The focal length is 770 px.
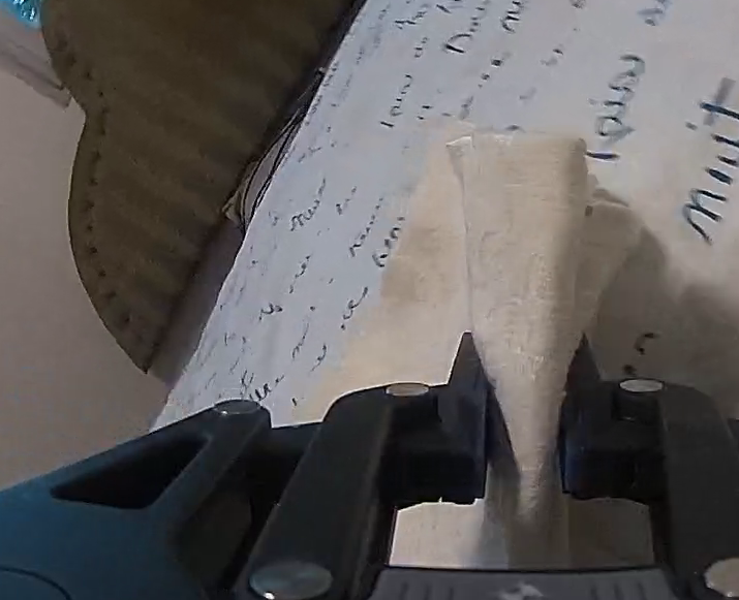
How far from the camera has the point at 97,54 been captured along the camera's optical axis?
4.515 feet

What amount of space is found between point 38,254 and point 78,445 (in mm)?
416

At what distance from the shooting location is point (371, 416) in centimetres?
9.4

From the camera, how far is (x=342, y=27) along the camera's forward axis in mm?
1426

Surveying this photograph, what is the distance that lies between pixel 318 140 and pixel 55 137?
3.320 feet

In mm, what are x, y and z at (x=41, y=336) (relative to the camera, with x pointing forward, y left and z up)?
(1536, 695, -95)

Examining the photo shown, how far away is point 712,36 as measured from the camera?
194 mm

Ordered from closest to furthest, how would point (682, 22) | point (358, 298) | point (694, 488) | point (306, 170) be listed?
point (694, 488) → point (682, 22) → point (358, 298) → point (306, 170)

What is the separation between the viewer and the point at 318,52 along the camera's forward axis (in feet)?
4.751

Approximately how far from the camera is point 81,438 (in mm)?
1600

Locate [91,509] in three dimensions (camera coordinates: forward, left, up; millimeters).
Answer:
(71, 28, -21)

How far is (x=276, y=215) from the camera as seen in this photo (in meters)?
0.670

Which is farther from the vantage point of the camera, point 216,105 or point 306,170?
point 216,105

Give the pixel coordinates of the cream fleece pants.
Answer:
(524, 266)

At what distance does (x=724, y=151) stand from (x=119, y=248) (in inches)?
56.54

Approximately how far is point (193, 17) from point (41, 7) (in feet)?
1.029

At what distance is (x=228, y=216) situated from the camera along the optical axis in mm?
1515

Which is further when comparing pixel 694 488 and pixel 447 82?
pixel 447 82
